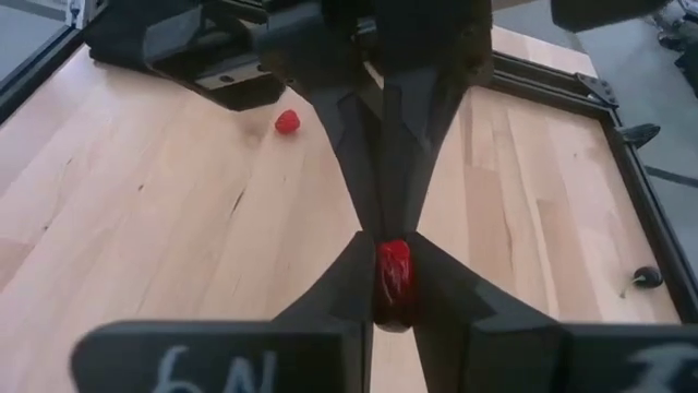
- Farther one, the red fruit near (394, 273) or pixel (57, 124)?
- Pixel (57, 124)
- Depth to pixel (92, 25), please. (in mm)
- About 387 millimetres
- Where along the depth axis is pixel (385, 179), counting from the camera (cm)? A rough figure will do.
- About 11 centimetres
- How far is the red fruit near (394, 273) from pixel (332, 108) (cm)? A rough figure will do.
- About 6 centimetres
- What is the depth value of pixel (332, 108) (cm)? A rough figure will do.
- About 12 centimetres
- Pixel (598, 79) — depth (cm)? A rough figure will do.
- About 58 centimetres
